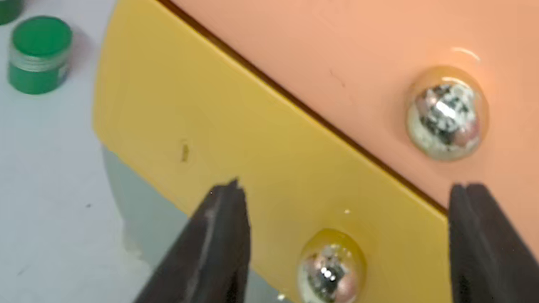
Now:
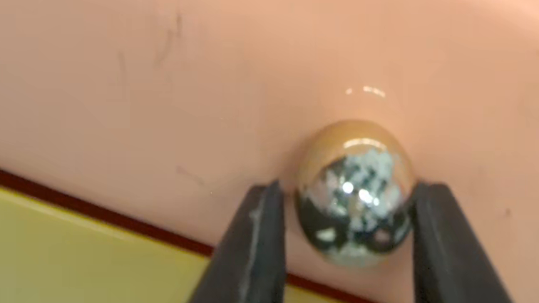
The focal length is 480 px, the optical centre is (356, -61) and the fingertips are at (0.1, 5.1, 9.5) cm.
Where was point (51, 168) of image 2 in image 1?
[256, 53]
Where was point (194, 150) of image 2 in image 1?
[343, 61]
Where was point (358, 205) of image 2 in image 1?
[444, 115]
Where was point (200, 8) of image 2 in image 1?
out of view
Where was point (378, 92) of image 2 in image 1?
[474, 55]
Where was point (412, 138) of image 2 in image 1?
[493, 91]
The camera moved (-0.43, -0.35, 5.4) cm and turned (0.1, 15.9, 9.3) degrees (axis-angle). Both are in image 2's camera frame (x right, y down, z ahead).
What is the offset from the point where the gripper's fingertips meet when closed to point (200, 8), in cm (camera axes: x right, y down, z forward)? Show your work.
In image 1: out of view, so can't triangulate
Depth by eye ~ 8.3 cm
Right of the camera = (x - centre x) * depth / focal length = (200 - 356) * 8.3 / 480 = -2.7 cm
Down from the camera = (y - centre y) * depth / focal length = (8 - (-61)) * 8.3 / 480 = 1.2 cm
From the fingertips = (right, down, depth) - fingertips = (-2.7, 1.2, 8.3) - (0.1, 5.1, 9.5) = (-2.8, -3.9, -1.2) cm
Between the fingers? no
